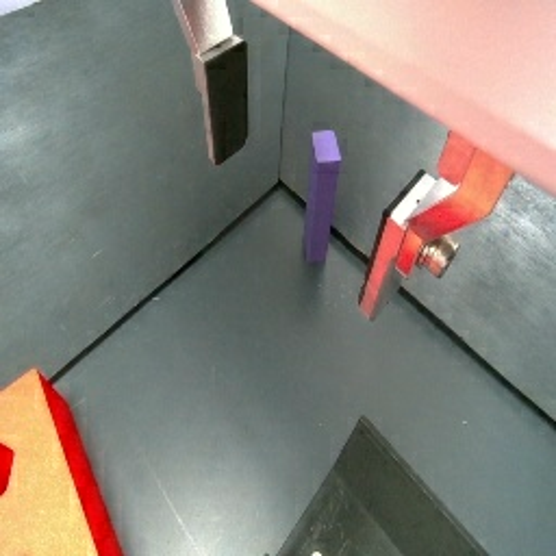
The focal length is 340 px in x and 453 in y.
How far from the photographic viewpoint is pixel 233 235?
381 mm

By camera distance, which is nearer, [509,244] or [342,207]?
[509,244]

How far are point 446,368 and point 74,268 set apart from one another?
340mm

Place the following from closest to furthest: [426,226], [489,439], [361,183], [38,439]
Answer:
[426,226]
[38,439]
[489,439]
[361,183]

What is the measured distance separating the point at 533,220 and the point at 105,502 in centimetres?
38.5

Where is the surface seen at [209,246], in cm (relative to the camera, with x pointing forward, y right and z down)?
(37.4, -6.8, -2.8)

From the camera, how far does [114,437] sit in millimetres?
279

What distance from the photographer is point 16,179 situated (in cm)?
27.7

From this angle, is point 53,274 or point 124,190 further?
point 124,190

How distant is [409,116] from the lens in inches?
13.21

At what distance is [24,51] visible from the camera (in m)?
0.277

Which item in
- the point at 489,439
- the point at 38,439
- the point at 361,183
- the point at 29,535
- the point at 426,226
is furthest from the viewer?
the point at 361,183

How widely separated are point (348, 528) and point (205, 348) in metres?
0.163

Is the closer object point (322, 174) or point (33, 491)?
point (33, 491)

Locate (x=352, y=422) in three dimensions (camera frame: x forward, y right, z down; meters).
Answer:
(0.284, 0.068, 0.089)

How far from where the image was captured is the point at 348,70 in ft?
1.207

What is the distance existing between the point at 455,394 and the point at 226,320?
21.1 cm

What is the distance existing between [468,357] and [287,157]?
248 mm

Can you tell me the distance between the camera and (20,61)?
0.276 m

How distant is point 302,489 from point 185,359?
5.21 inches

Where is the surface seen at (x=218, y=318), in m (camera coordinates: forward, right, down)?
(0.332, -0.052, 0.028)

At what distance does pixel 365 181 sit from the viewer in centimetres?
35.5

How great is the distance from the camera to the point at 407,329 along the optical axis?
1.067 feet
